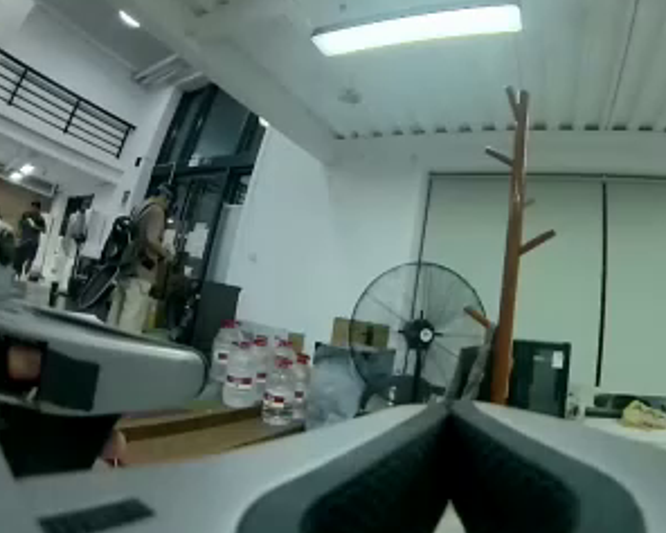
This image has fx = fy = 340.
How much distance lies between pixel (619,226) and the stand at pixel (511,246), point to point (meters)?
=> It comes to 2.648 m.
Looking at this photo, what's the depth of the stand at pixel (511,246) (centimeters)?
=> Depth: 64.1 cm.
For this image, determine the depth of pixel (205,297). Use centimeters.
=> Roughly 334.0 cm.
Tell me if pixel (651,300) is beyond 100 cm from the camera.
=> yes
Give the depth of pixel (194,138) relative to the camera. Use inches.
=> That's 251.0 in.
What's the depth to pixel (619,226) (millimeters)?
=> It's about 2236 mm away.
